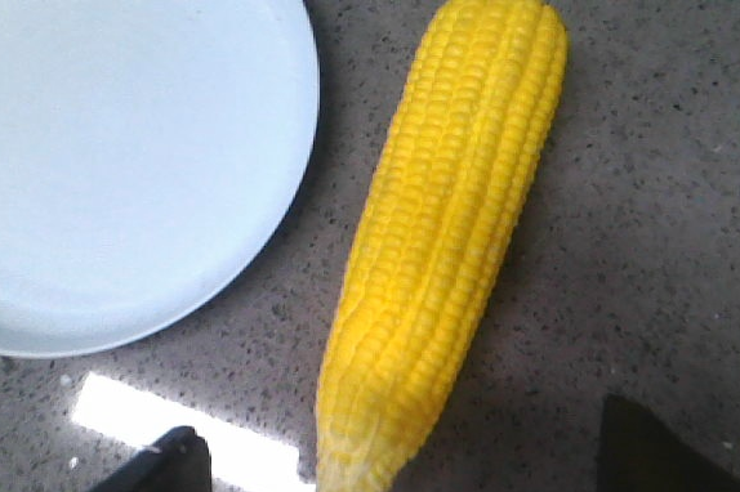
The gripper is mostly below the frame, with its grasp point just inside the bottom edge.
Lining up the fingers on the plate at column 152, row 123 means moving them 9.9 cm to the left and 4.6 cm up.
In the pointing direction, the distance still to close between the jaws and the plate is 15.6 cm.
